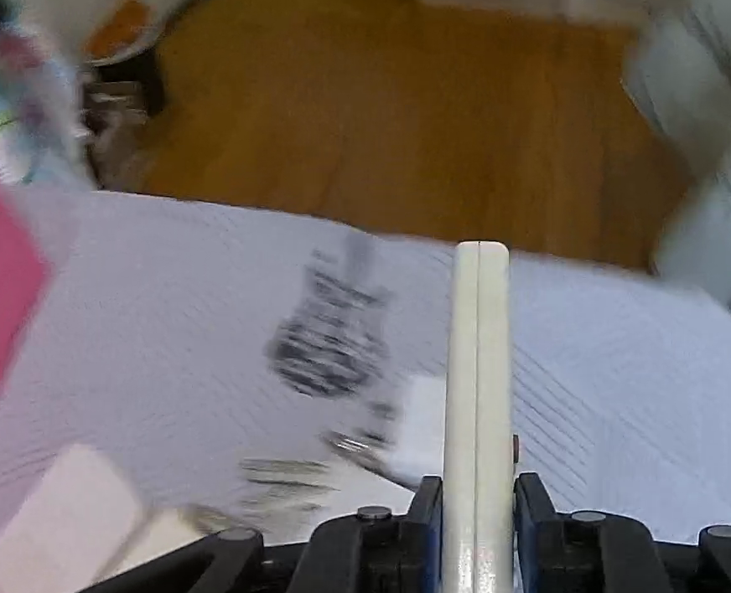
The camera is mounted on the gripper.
the camera and pixel (712, 371) more than 0.48 feet apart? Reply YES or NO. YES
Distance, pixel (712, 371) to pixel (220, 169)? Answer in feet. ~4.5 feet
Let me know the depth of pixel (160, 217). Answer in feet. ~1.1 feet
Estimate the camera's range to pixel (90, 109). Answer in feet. ~4.6 feet
Quick one: depth of pixel (220, 169)? Answer in feet. ~4.9 feet
Determine the distance from pixel (169, 56) to pixel (160, 217). Answer in feet. ~5.9 feet
please estimate depth for pixel (420, 46)
Answer in feet. ~5.6 feet
Under 0.5 feet from the camera, pixel (344, 276)? Reply YES or NO. NO
